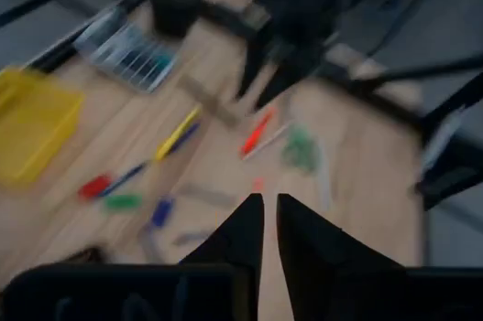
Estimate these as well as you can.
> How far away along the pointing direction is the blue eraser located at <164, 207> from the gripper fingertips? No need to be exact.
28 centimetres
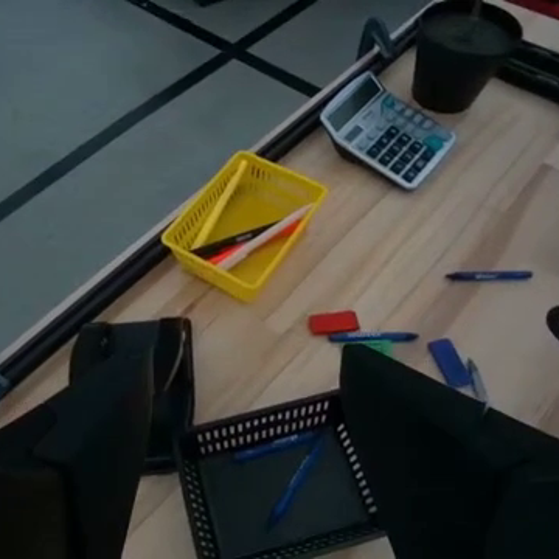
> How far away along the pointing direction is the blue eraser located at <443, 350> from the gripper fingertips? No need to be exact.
34 centimetres
